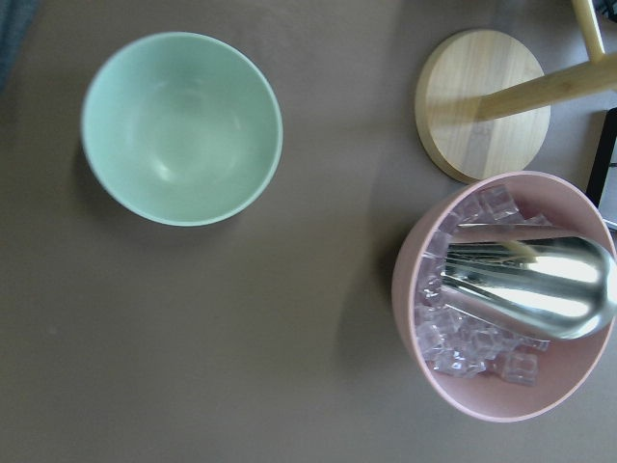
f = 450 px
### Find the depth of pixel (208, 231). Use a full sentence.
The camera is separated from pixel (208, 231) by 37.8 cm.

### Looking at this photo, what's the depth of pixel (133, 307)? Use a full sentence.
From the lens, pixel (133, 307) is about 36.5 cm away.

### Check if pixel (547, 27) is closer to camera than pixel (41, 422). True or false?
False

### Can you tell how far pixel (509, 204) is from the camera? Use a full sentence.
The camera sees pixel (509, 204) at a depth of 39.1 cm.

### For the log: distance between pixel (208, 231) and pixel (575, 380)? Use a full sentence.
The real-world distance between pixel (208, 231) and pixel (575, 380) is approximately 34.6 cm.

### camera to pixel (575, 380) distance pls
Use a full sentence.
Measured from the camera, pixel (575, 380) is 39.1 cm away.

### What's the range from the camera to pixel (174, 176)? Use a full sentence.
The z-distance from the camera to pixel (174, 176) is 36.2 cm.

